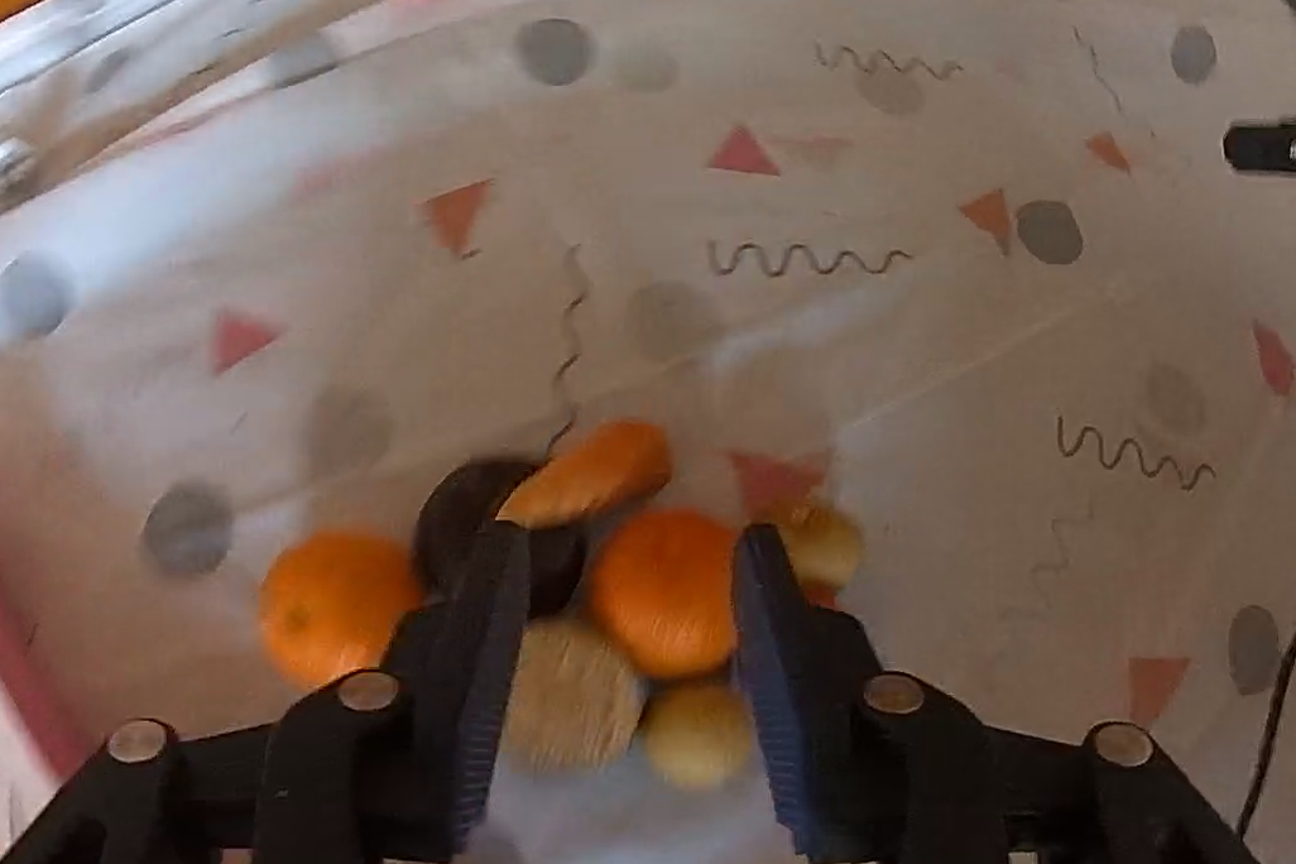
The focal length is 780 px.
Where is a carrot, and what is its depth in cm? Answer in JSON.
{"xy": [591, 471], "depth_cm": 18.2}
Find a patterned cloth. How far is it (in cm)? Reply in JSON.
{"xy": [886, 244], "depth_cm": 25.5}
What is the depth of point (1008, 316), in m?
0.24
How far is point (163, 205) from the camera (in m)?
0.24
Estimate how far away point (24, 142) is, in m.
0.27
